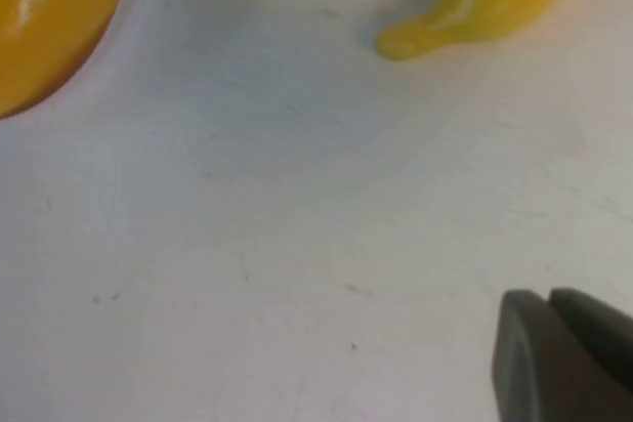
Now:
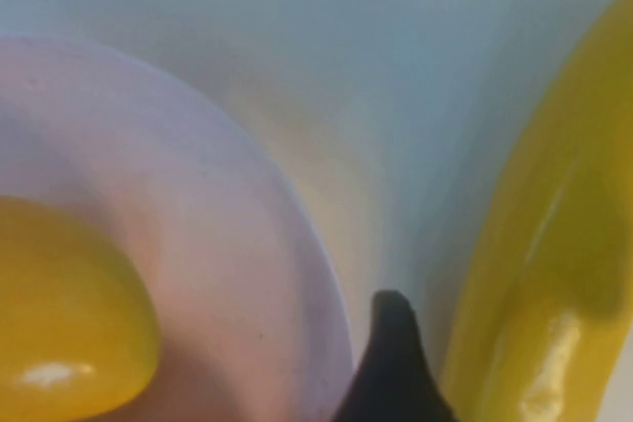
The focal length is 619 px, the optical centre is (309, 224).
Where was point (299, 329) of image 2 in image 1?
out of view
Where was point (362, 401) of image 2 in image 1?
on the gripper
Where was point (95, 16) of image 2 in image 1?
out of view
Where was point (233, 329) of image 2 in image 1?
out of view
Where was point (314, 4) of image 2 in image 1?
out of view
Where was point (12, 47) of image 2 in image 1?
out of view
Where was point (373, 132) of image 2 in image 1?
out of view
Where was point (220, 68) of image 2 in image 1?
out of view
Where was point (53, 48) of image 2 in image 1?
out of view
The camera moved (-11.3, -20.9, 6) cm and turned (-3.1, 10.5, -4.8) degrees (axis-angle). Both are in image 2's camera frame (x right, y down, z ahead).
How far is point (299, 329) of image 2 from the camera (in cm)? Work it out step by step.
Match in image 1: out of view, so can't triangulate
Estimated depth ≈ 19.0 cm
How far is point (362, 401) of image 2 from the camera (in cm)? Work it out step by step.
Match in image 1: it moves with the camera, so can't triangulate
Estimated depth ≈ 7.9 cm
